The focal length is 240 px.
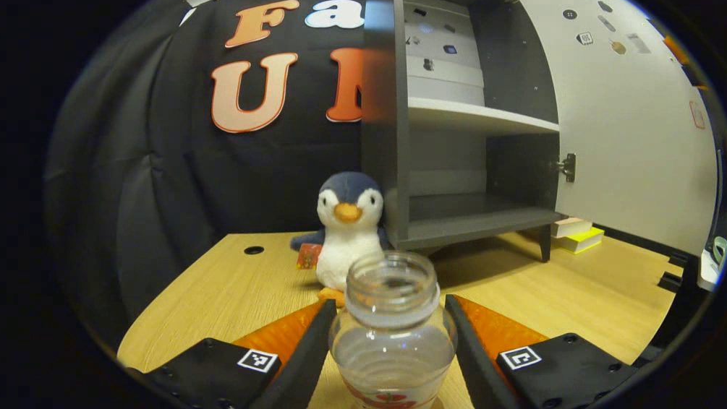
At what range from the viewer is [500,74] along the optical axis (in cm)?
44.6

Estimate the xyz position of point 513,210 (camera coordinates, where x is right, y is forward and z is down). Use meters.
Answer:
(0.292, 0.380, 0.016)

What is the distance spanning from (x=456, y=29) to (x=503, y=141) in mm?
465

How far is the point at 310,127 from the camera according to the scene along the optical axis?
63.5 centimetres

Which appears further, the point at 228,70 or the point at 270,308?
the point at 228,70

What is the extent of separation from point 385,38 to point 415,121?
172 millimetres

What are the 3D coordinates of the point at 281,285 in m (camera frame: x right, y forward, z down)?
(-0.159, 0.389, 0.174)

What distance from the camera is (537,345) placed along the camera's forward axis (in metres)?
0.059

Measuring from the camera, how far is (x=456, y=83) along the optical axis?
1.704 ft

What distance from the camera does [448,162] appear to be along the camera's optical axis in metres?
0.549

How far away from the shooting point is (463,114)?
0.277 m

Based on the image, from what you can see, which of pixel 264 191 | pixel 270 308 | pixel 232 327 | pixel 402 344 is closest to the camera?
pixel 402 344

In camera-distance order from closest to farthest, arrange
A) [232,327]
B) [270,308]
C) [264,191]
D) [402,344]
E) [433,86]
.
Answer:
1. [402,344]
2. [232,327]
3. [270,308]
4. [433,86]
5. [264,191]

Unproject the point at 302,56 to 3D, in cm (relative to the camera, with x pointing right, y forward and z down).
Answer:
(-21.7, 57.8, -54.1)

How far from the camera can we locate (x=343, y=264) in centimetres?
35.1

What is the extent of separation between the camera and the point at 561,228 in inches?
15.50

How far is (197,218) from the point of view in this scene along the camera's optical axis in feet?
2.161

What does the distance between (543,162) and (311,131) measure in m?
0.618

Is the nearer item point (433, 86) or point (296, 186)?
point (433, 86)

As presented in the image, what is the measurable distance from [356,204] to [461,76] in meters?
0.537

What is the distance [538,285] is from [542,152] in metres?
0.312

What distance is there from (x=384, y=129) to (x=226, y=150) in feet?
1.860

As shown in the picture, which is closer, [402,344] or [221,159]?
[402,344]
